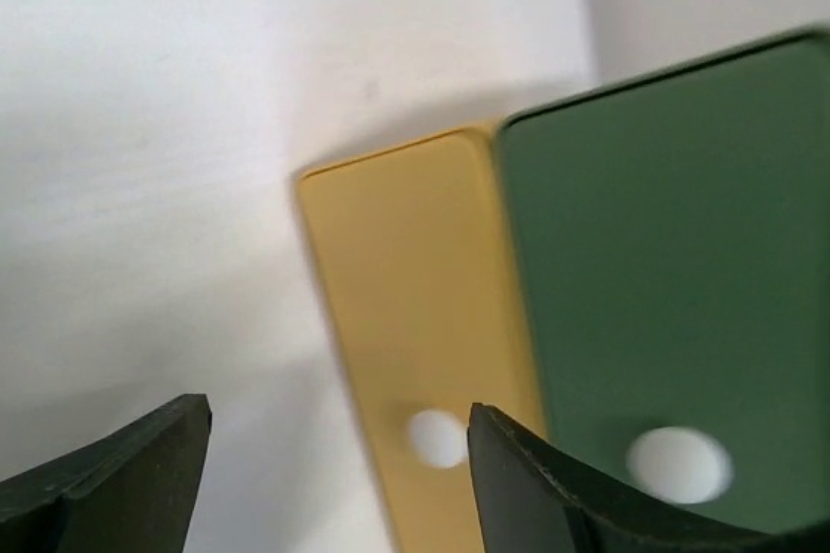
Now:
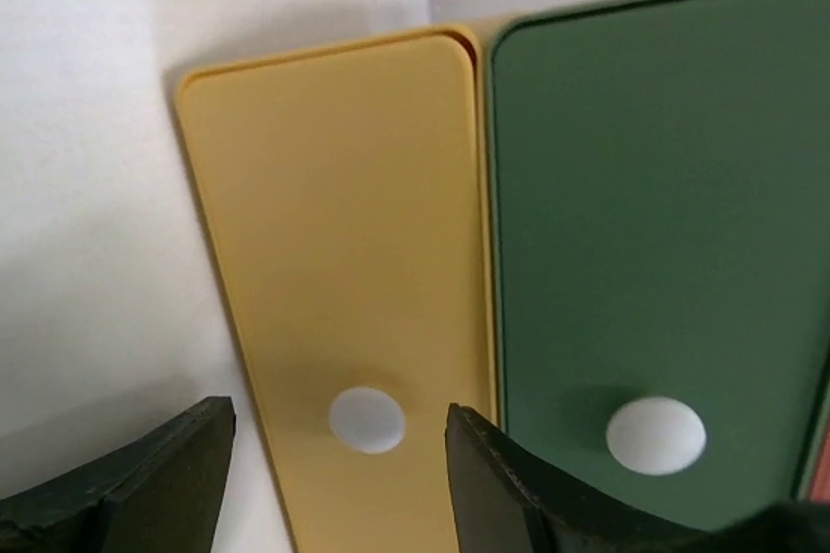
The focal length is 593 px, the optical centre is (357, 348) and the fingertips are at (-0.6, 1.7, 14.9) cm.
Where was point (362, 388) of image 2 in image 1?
[431, 411]
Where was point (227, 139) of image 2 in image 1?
[326, 218]
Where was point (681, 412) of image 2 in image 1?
[702, 442]
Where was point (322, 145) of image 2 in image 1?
[386, 219]
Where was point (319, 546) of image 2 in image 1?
out of view
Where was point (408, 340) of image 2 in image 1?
[464, 370]
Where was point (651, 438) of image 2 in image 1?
[676, 466]
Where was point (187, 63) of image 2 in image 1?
[309, 166]
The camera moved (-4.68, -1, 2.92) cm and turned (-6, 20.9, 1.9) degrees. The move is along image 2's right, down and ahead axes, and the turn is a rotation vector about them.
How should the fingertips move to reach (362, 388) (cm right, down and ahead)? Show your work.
Same point in image 1: (431, 411)
Lens distortion: small
With the camera's turn undone = (431, 411) rotated by (6, -20.9, -1.9) degrees = (213, 350)
Disparity in x = 213 − 362 = -149 px
Pixels from centre = 213 − 357 = -144 px
Depth = (focal length × move right − pixels from centre × move ahead) ÷ disparity = (593 × (-4.68) − (-144) × 2.92) ÷ (-149) = (-2775.24 − (-420.48)) ÷ (-149) = -2354.76 ÷ (-149) = 15.8 cm
Right of the camera = (x − centre x) × depth ÷ focal length = (362 − 357) × 15.8 ÷ 593 = 0.1 cm
Down from the camera = (y − centre y) × depth ÷ focal length = (388 − 348) × 15.8 ÷ 593 = 1.1 cm
Offset = (right, down, depth) − fingertips = (0.1, 1.1, 15.8) − (-0.6, 1.7, 14.9) = (0.7, -0.6, 0.9) cm
Would closing now pinch that exact spot? maybe
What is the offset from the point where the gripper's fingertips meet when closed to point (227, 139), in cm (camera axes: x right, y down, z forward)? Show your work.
Same point in image 1: (326, 218)
Lens distortion: small
With the camera's turn undone = (326, 218) rotated by (6, -20.9, -1.9) degrees = (83, 140)
Disparity in x = 83 − 227 = -144 px
Pixels from centre = 83 − 357 = -274 px
Depth = (focal length × move right − pixels from centre × move ahead) ÷ disparity = (593 × (-4.68) − (-274) × 2.92) ÷ (-144) = (-2775.24 − (-800.08)) ÷ (-144) = -1975.16 ÷ (-144) = 13.7 cm
Right of the camera = (x − centre x) × depth ÷ focal length = (227 − 357) × 13.7 ÷ 593 = -3.0 cm
Down from the camera = (y − centre y) × depth ÷ focal length = (139 − 348) × 13.7 ÷ 593 = -4.8 cm
Offset = (right, down, depth) − fingertips = (-3.0, -4.8, 13.7) − (-0.6, 1.7, 14.9) = (-2.4, -6.5, -1.2) cm
Would closing now pinch that exact spot? no
